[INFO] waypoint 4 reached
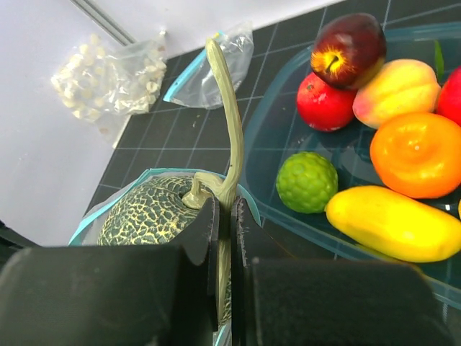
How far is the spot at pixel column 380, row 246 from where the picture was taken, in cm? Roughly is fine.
26 centimeters.

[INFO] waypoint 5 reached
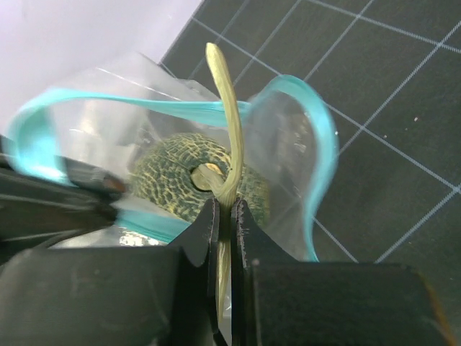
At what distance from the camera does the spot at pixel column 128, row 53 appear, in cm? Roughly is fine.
59 centimeters.

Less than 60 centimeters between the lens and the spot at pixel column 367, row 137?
Yes.

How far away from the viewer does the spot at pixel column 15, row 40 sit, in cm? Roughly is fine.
48 centimeters.

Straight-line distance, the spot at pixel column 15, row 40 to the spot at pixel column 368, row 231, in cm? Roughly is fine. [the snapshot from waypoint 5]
62 centimeters.

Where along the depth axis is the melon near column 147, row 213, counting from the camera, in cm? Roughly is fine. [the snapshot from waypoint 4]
17 centimeters.

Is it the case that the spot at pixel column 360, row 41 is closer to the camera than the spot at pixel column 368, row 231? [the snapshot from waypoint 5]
No.

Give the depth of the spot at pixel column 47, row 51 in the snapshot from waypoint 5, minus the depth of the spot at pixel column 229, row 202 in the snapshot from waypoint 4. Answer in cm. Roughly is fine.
38 centimeters.

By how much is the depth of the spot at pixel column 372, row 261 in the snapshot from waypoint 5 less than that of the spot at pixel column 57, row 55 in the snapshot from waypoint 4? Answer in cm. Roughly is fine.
67 centimeters.

